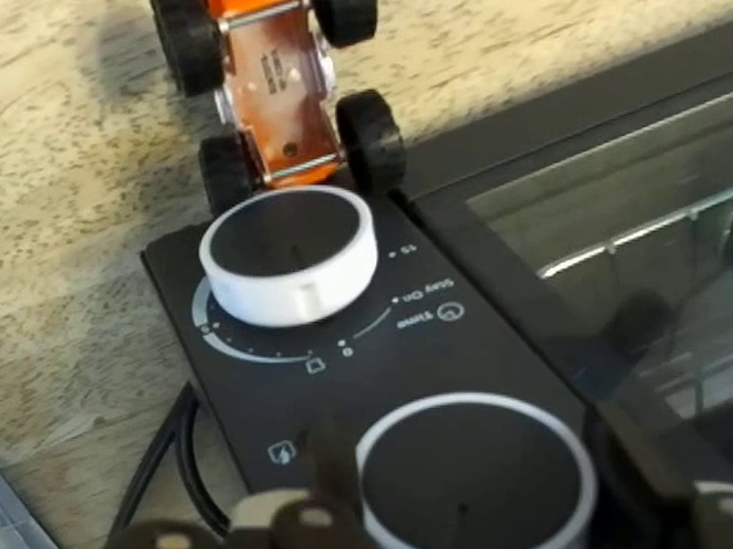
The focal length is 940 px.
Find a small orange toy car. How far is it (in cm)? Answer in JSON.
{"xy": [245, 50], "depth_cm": 24.1}
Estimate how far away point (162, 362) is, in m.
0.314
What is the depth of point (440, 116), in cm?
30.4
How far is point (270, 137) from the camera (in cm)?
25.8
